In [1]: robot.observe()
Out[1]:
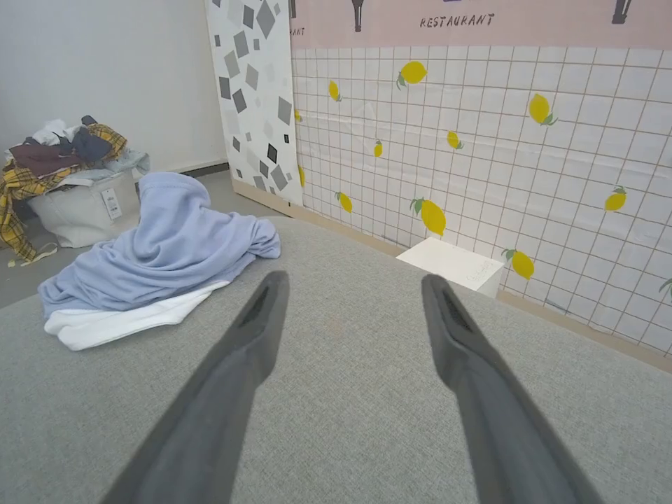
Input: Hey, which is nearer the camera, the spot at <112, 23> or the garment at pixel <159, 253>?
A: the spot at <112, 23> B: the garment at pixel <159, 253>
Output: B
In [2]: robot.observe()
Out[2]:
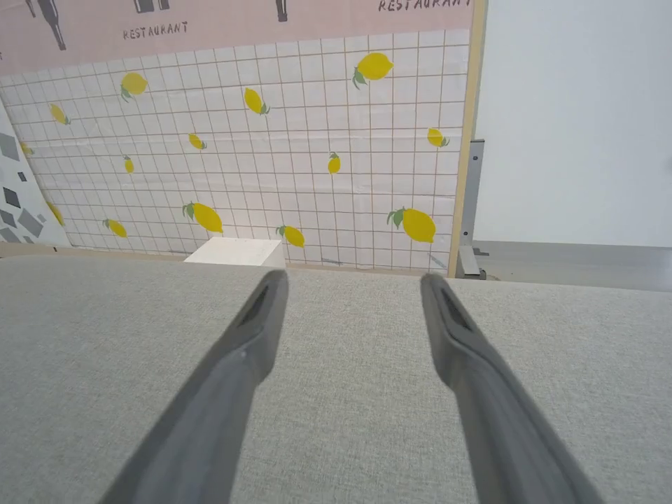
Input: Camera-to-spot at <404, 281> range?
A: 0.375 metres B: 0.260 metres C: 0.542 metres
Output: A
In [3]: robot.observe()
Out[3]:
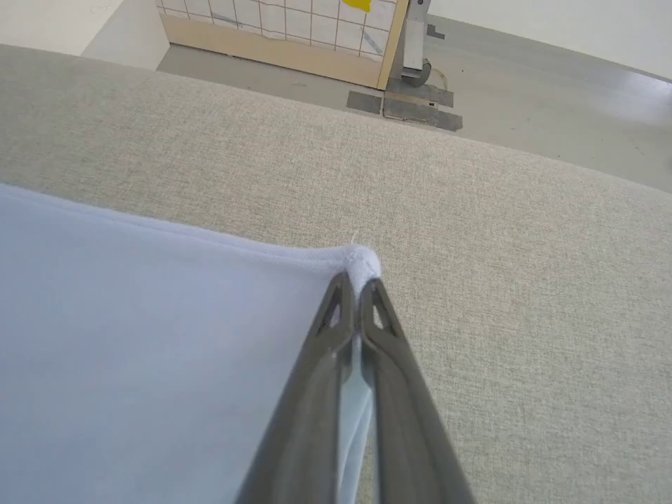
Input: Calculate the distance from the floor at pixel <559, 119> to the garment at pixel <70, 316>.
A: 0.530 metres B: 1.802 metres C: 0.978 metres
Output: C
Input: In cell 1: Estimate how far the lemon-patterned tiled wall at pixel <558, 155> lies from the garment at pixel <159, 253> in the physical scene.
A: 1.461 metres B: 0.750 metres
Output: B
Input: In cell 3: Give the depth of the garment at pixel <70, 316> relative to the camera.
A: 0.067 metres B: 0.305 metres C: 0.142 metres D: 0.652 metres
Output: C
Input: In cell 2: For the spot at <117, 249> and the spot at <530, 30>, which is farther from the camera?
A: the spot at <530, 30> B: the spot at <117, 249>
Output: B
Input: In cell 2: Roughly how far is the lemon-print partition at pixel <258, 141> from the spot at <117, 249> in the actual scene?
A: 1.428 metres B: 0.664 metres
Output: B
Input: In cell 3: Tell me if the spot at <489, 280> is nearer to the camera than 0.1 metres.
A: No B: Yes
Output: A
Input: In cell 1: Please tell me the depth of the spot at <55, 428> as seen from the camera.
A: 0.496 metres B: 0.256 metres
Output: B
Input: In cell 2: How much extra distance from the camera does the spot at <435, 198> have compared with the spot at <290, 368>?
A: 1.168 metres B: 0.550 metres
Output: B
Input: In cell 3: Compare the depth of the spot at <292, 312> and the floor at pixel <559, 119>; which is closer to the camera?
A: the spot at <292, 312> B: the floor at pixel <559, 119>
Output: A
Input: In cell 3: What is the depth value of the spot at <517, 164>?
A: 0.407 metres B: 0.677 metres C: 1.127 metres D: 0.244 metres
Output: D
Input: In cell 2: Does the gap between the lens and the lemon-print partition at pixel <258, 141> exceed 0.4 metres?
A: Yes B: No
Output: A
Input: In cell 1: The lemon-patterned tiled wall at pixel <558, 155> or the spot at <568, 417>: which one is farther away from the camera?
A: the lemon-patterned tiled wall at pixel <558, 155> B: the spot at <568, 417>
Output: A
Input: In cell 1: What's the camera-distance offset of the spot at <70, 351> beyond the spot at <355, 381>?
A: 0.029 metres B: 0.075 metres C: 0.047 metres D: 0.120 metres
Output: C
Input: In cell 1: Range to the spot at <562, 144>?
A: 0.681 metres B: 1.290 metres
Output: A
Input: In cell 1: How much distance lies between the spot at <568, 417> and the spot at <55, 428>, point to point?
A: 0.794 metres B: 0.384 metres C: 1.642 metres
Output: B
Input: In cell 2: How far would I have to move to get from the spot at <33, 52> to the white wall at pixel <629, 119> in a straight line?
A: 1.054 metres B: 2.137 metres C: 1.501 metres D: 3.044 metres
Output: C
